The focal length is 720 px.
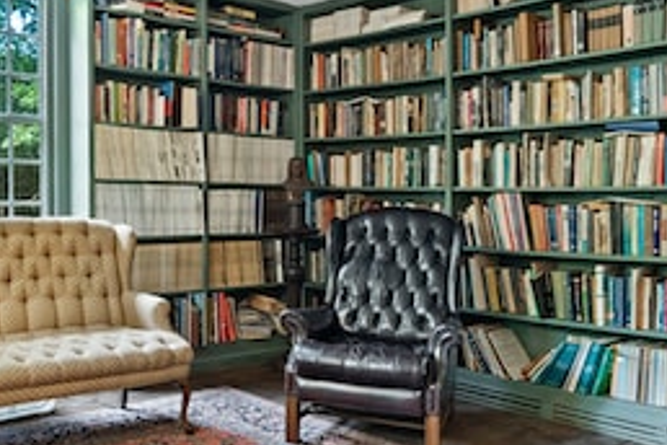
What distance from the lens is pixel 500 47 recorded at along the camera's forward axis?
4135 mm

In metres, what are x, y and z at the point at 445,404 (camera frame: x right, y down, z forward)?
(0.49, 0.81, 3.35)

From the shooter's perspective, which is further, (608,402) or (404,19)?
(404,19)

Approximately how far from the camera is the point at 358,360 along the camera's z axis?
10.5 feet

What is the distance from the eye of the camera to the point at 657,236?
3610 millimetres

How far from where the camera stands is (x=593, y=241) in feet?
12.5

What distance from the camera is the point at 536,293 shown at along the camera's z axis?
4032 millimetres

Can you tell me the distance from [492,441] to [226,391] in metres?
1.50

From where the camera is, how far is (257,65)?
4.92 metres

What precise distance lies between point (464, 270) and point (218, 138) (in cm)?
177

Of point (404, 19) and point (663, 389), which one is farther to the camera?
point (404, 19)

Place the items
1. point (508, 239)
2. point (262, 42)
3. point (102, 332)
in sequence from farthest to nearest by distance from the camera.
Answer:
1. point (262, 42)
2. point (508, 239)
3. point (102, 332)

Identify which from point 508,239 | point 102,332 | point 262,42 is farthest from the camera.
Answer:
point 262,42

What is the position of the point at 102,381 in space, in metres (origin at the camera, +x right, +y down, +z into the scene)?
(-1.00, 0.68, 3.03)

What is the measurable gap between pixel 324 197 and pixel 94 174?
68.2 inches

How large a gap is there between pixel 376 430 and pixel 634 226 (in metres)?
1.59

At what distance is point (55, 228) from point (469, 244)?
7.60 ft

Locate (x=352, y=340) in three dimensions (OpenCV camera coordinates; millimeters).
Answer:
(74, 558, 3507)

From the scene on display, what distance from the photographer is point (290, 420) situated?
10.8ft

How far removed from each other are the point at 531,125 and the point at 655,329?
118 cm

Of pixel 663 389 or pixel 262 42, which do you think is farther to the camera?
pixel 262 42

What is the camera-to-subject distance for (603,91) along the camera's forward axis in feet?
12.4

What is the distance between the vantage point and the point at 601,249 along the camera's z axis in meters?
3.79
